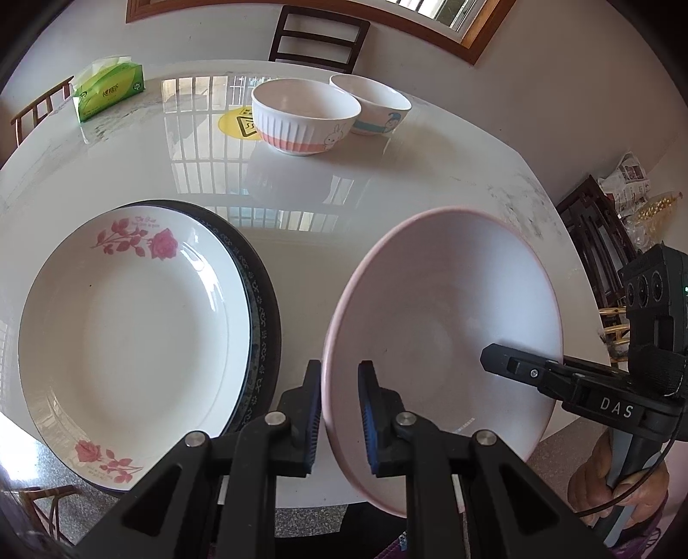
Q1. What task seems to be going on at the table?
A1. Someone is using hand-held grippers to move or arrange dishes.

Q2. Depth of the large pink bowl seen at (443, 323) from the viewer? Use a full sentence.
A2. Relative to the camera, the large pink bowl seen at (443, 323) sits at a depth of 0.16 meters.

Q3. Between the spot at (145, 292) and the spot at (302, 175), what's closest to the camera? Use a full sentence.
A3. Of the spot at (145, 292) and the spot at (302, 175), the camera is closer to the spot at (145, 292).

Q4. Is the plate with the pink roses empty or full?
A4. Empty

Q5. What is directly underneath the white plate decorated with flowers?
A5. A dark patterned plate

Q6. How far are the white marble table seen at (387, 181) and the white rose plate seen at (128, 344) from each other? Use a full sentence.
A6. The distance separating the white marble table seen at (387, 181) and the white rose plate seen at (128, 344) is roughly 0.29 meters.

